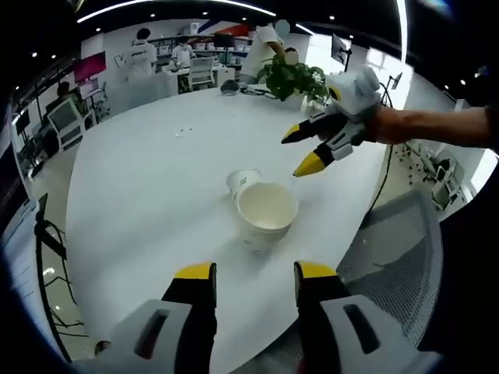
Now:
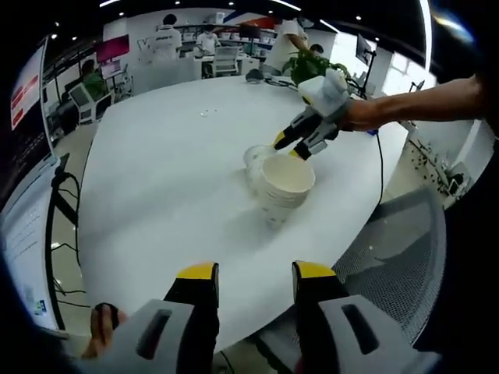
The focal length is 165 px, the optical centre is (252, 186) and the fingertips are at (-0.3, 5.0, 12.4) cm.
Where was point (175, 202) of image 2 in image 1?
[160, 235]
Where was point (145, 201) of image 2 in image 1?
[130, 236]
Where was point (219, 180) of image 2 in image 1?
[205, 207]
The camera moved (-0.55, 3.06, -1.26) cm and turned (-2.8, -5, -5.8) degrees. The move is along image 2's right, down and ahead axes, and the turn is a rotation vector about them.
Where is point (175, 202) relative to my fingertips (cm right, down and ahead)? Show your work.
Same point in image 1: (160, 235)
Lens distortion: too large to triangulate
Estimated depth: about 29.1 cm
Right of the camera: about -14.9 cm
Down from the camera: about 3.0 cm
From the fingertips = (right, down, depth) - fingertips = (-14.9, 3.0, 29.1) - (-0.3, 5.0, 12.4) = (-14.6, -2.0, 16.7) cm
Would closing now pinch that exact spot? no
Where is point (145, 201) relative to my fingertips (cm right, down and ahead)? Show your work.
Same point in image 1: (130, 236)
Lens distortion: too large to triangulate
Estimated depth: about 28.2 cm
Right of the camera: about -21.8 cm
Down from the camera: about 3.0 cm
From the fingertips = (right, down, depth) - fingertips = (-21.8, 3.0, 28.2) - (-0.3, 5.0, 12.4) = (-21.5, -2.0, 15.8) cm
Would closing now pinch that exact spot? no
